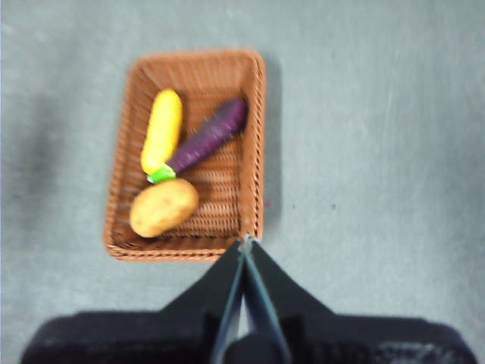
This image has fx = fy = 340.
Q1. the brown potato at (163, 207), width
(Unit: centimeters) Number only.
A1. 5.8

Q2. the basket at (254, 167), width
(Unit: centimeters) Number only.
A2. 19.1

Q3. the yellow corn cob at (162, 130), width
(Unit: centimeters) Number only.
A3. 4.6

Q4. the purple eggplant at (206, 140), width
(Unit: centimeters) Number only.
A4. 3.4

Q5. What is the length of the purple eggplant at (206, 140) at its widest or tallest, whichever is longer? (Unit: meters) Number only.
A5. 0.155

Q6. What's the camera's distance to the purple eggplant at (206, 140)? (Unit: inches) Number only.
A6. 17.7

